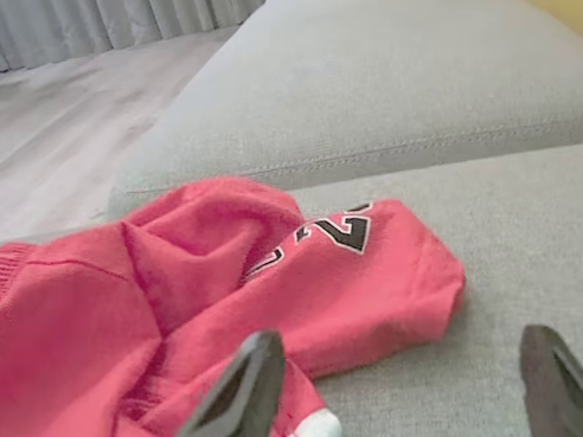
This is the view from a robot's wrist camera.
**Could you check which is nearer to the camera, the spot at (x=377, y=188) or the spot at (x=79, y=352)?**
spot at (x=79, y=352)

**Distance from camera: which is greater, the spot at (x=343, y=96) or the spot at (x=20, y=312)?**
spot at (x=343, y=96)

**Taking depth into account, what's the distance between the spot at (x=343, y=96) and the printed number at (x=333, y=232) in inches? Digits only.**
16.2

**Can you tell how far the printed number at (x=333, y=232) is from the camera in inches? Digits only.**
9.0

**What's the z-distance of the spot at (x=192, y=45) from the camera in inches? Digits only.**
132.2

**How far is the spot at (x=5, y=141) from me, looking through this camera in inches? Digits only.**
94.8

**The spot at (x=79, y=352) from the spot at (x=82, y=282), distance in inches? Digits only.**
0.9

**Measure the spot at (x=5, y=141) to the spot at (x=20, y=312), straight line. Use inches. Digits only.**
95.7

